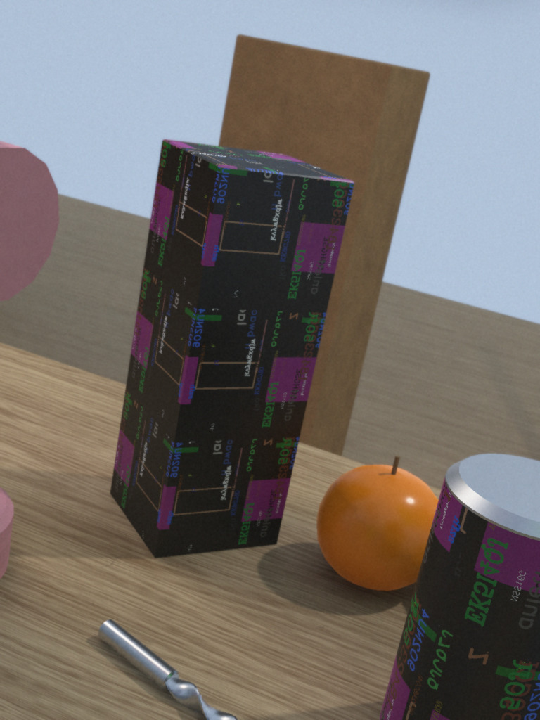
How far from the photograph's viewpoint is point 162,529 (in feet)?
1.57

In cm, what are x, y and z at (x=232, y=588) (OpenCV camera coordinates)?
(-1.9, 11.5, 47.1)

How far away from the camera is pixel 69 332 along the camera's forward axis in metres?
3.36

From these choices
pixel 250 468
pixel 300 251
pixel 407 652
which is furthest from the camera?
pixel 250 468

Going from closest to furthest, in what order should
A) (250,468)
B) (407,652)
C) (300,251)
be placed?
1. (407,652)
2. (300,251)
3. (250,468)

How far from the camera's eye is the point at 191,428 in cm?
46.4

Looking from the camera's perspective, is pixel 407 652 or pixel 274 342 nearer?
pixel 407 652

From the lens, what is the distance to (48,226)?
15.50 inches

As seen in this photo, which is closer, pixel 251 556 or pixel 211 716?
pixel 211 716

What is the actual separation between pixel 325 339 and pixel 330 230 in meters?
1.47

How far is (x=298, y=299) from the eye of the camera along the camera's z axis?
466mm

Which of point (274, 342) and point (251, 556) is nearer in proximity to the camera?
point (274, 342)

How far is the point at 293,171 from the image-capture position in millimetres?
449

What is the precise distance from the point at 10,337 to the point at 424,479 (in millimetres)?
1477

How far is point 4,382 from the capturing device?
66.4 centimetres

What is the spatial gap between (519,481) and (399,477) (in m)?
0.14

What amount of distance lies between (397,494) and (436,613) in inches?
4.98

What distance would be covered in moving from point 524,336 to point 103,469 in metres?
4.21

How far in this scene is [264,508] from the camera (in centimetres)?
50.6

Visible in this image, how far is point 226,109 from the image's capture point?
74.22 inches

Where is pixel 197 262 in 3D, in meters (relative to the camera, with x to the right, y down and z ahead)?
(-0.034, -0.046, 0.439)

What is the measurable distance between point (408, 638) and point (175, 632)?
0.381 ft

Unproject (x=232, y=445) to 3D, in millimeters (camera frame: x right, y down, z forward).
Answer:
(-19, 44, 480)
